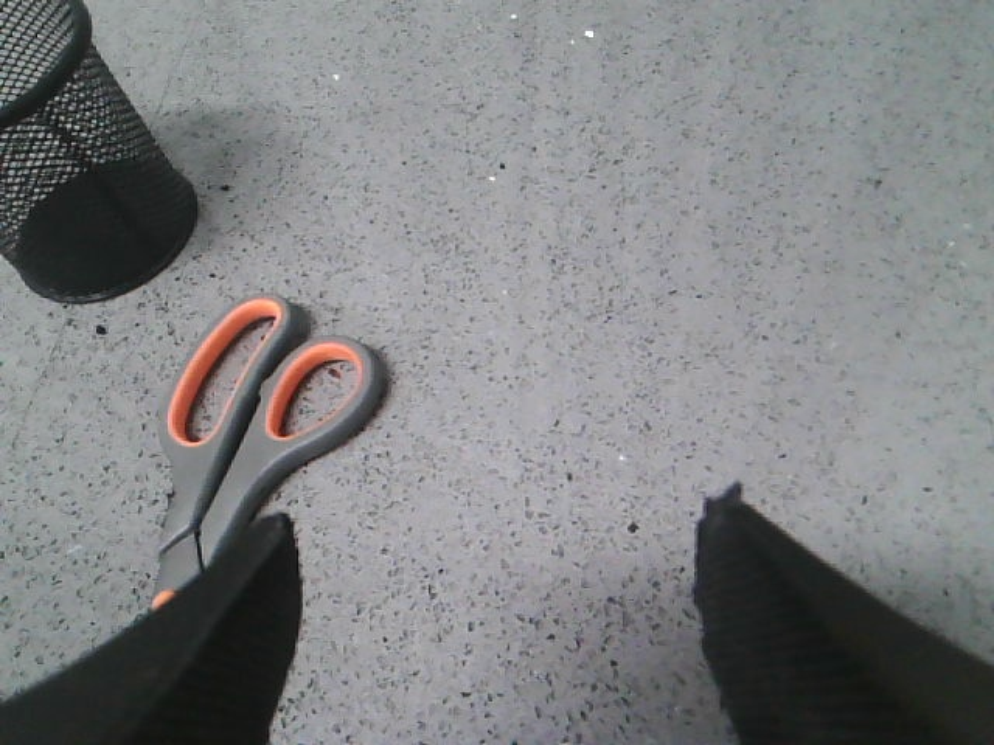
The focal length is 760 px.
Input: To line up sideways with the bin @ (72, 173), should the gripper move to the left or to the right?
[A] left
[B] right
Output: A
Input: Quick one: left or right to line the gripper up with the scissors @ (249, 426)?
[A] left
[B] right
Output: A
Input: In the image, should the bin @ (72, 173) move up or down to reach the scissors @ (249, 426)?
[A] up
[B] down
Output: B
